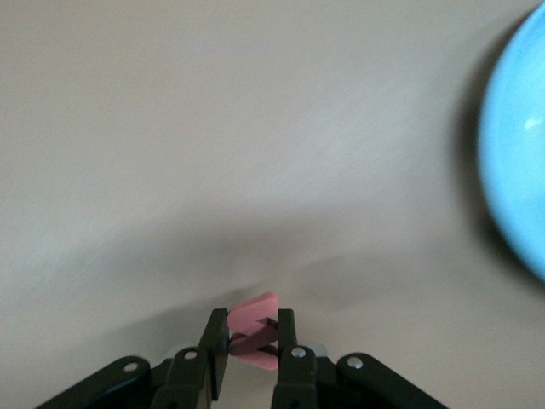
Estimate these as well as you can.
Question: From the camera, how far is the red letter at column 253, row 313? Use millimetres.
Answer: 147 mm

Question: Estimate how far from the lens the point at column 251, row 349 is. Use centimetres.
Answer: 14.7 cm

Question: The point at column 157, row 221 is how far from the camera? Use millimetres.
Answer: 212 mm

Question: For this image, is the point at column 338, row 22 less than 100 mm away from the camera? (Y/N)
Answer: N

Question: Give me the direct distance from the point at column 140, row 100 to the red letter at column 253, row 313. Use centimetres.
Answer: 15.1 cm

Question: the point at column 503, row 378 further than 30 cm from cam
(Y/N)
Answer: N

